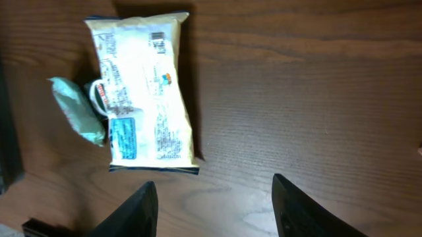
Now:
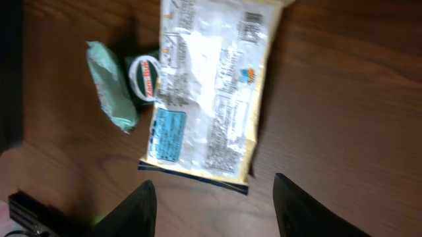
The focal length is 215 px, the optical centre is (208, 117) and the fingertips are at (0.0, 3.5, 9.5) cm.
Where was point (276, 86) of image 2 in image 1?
[199, 82]
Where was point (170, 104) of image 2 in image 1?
[118, 113]
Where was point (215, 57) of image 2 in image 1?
[141, 70]
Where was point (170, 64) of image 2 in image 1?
[110, 83]
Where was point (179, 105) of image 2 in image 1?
[126, 112]
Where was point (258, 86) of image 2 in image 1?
[176, 85]
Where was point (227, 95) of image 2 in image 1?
[159, 97]
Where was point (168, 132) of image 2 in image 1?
[123, 136]
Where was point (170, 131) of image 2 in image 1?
[124, 134]
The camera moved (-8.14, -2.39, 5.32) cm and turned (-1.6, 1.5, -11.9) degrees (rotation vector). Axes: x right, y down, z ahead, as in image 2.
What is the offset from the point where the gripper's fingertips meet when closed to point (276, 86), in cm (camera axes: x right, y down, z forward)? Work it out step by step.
Match in image 1: (199, 82)
Lens distortion: small
With the camera's turn undone = (199, 82) rotated by (1.6, -1.5, 11.9) degrees = (201, 74)
Shift in x = 201 - 276 = -75 px
Pixels from centre = 201 - 208 = -7 px
Depth = (focal length * move right - pixels from centre * move ahead) / shift = (215 * (-8.14) - (-7) * 5.32) / (-75) = (-1750.1 - (-37.24)) / (-75) = -1712.86 / (-75) = 22.8 cm
Right of the camera = (x - centre x) * depth / focal length = (276 - 208) * 22.8 / 215 = 7.2 cm
Down from the camera = (y - centre y) * depth / focal length = (86 - 117) * 22.8 / 215 = -3.3 cm
From the fingertips = (right, down, depth) - fingertips = (7.2, -3.3, 22.8) - (0.0, 3.5, 9.5) = (7.2, -6.8, 13.3) cm
If I closed now, would that point be between the fingertips? no
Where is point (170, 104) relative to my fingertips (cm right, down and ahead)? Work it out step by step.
Match in image 1: (118, 113)
Lens distortion: small
With the camera's turn undone = (118, 113) rotated by (1.6, -1.5, 11.9) degrees = (115, 88)
Shift in x = 115 - 170 = -55 px
Pixels from centre = 115 - 208 = -93 px
Depth = (focal length * move right - pixels from centre * move ahead) / shift = (215 * (-8.14) - (-93) * 5.32) / (-55) = (-1750.1 - (-494.76)) / (-55) = -1255.34 / (-55) = 22.8 cm
Right of the camera = (x - centre x) * depth / focal length = (170 - 208) * 22.8 / 215 = -4.0 cm
Down from the camera = (y - centre y) * depth / focal length = (104 - 117) * 22.8 / 215 = -1.4 cm
From the fingertips = (right, down, depth) - fingertips = (-4.0, -1.4, 22.8) - (0.0, 3.5, 9.5) = (-4.0, -4.9, 13.3) cm
If I closed now, would that point be between the fingertips? no
